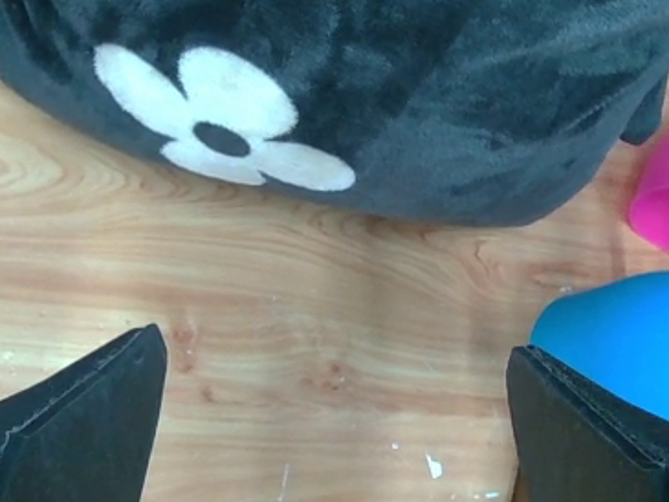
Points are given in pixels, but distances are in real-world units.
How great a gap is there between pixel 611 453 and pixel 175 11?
23.6cm

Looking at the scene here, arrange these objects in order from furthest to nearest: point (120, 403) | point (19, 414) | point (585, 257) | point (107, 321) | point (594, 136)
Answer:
1. point (585, 257)
2. point (107, 321)
3. point (594, 136)
4. point (120, 403)
5. point (19, 414)

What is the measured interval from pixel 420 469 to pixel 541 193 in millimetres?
179

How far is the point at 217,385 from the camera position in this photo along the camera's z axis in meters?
0.409

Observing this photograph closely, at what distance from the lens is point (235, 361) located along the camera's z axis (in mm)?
416

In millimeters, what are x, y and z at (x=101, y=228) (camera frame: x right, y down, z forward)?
(-135, -13, 414)

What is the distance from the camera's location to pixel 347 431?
42.3 centimetres

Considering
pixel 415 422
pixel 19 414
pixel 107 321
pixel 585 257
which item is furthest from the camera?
pixel 585 257

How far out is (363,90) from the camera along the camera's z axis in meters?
0.282

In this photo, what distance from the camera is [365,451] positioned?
42.3 cm

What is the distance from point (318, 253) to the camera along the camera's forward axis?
0.451 m

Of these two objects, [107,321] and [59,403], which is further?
[107,321]

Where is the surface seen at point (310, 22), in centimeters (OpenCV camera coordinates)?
(-0.9, -8.3, 26.1)

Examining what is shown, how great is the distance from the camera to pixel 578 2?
0.827 feet

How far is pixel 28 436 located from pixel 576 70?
26.7cm

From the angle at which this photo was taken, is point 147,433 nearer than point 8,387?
Yes

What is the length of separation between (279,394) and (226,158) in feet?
0.501

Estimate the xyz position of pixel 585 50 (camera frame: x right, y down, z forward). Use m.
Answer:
(0.102, -0.081, 0.291)

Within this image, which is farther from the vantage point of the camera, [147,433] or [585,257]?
[585,257]

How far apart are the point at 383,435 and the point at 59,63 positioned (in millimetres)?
271

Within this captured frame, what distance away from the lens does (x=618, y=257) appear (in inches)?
20.56

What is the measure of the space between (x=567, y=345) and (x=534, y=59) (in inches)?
5.00

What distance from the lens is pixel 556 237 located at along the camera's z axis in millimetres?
510
